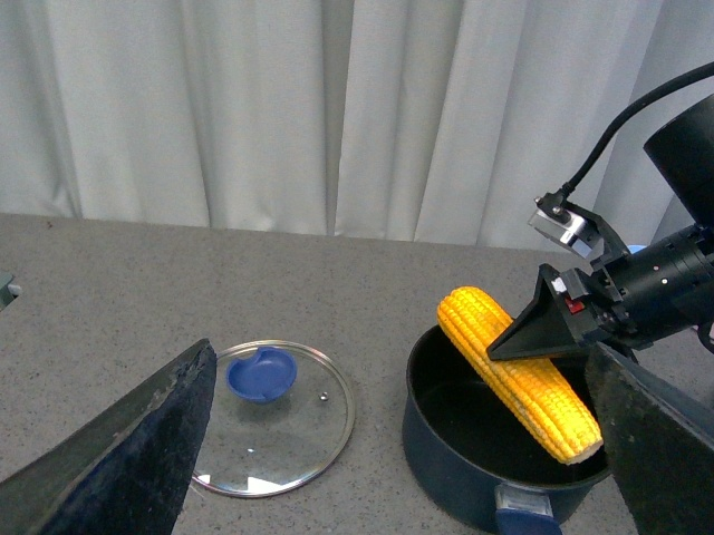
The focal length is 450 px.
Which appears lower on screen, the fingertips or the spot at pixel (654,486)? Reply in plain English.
In the picture, the spot at pixel (654,486) appears lower than the fingertips.
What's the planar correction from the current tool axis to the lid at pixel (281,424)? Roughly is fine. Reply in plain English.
Aligning the claw with the lid at pixel (281,424) in the end effector's frame takes 8 cm left and 26 cm down.
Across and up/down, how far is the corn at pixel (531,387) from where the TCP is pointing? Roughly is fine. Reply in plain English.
Pointing the fingers straight at the corn at pixel (531,387) calls for a shift of 11 cm right and 15 cm down.
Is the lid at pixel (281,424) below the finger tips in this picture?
Yes.
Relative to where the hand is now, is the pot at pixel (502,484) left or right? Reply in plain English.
In this image, the pot at pixel (502,484) sits on the gripper's right.
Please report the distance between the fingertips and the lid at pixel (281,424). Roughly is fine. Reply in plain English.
Distance from the fingertips to the lid at pixel (281,424): 34 cm.
